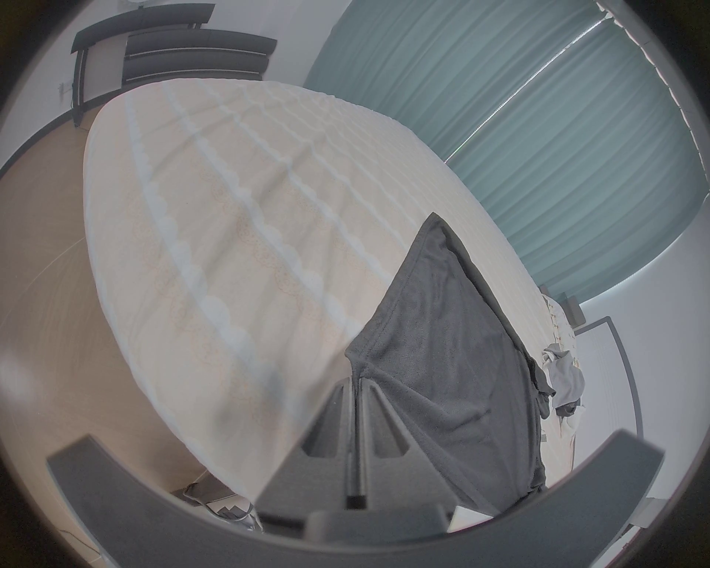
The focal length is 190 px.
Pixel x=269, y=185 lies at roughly 186 millimetres from the camera.
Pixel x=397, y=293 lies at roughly 208 millimetres from the camera.
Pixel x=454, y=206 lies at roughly 547 millimetres from the camera.
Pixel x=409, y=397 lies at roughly 145 millimetres from the camera.
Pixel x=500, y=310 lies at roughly 334 millimetres from the camera.
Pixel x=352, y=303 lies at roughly 178 millimetres from the camera.
